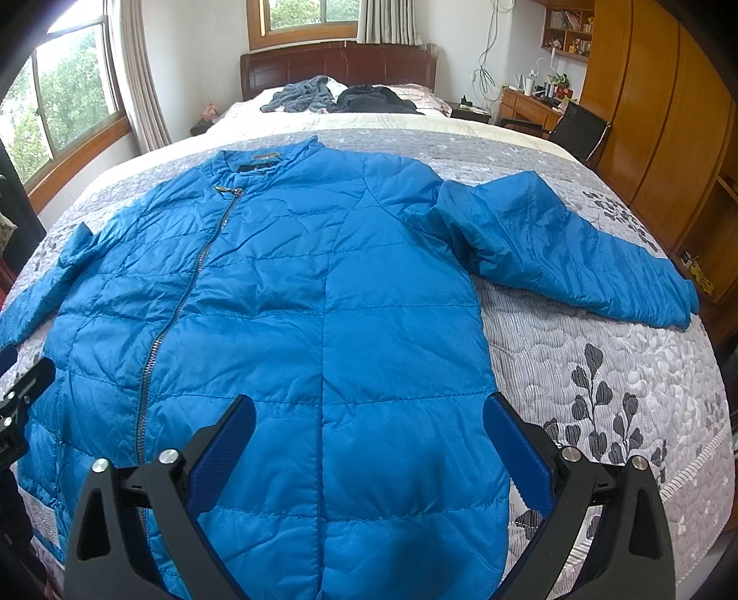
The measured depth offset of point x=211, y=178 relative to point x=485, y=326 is 117 millimeters.
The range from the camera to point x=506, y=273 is 199 millimeters.
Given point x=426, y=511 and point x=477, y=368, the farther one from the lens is point x=477, y=368.
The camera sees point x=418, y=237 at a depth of 227 millimeters.
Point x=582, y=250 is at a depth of 241 millimeters.
